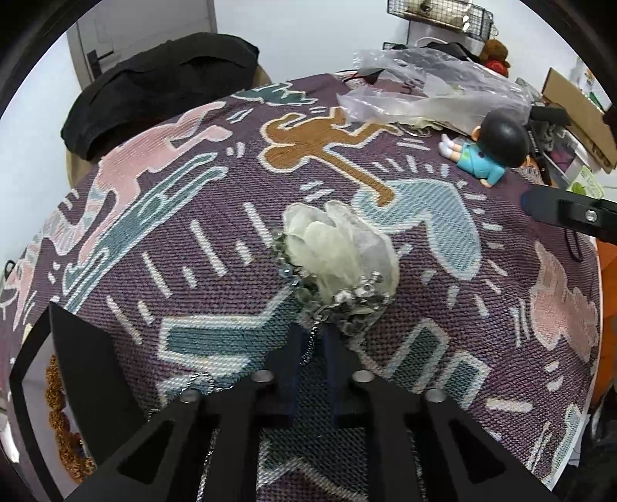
Input: Please report the distance between the lens and point <214, 208>.
Output: 181mm.
Input: What's the camera depth reading for point <165, 129>?
Output: 240mm.
Input: how far between point <214, 208> and point <216, 384>
Output: 135mm.
